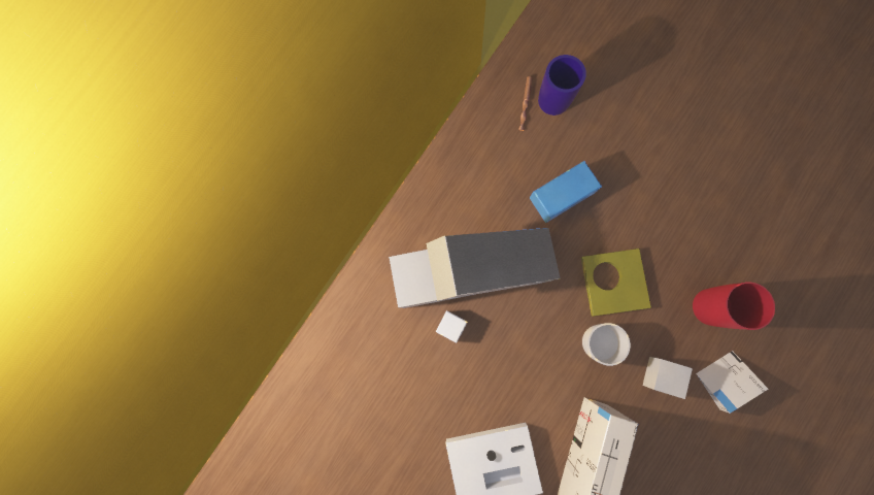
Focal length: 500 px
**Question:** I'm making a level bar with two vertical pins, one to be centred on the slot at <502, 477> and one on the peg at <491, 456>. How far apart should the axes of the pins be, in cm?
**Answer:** 3

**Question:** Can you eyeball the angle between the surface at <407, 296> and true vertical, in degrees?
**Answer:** 90

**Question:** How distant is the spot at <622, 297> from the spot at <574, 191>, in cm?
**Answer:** 14

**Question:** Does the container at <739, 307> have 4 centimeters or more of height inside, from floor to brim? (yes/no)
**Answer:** yes

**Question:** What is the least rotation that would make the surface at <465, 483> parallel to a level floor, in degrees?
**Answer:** 0

